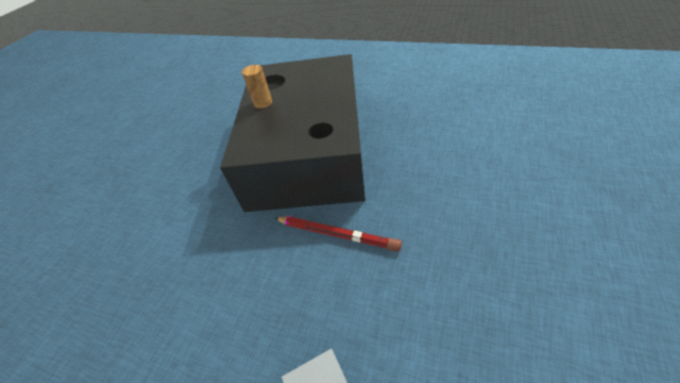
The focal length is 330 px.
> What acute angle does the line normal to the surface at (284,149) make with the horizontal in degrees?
90 degrees
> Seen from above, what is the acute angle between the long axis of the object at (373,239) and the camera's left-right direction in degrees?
19 degrees
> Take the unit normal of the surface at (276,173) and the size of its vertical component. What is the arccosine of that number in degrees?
90 degrees
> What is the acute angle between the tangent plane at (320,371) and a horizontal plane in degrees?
0 degrees
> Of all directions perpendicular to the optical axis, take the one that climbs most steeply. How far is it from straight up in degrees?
48 degrees
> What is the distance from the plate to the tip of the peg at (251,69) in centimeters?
3 centimetres
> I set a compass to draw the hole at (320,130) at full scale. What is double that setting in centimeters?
2 centimetres
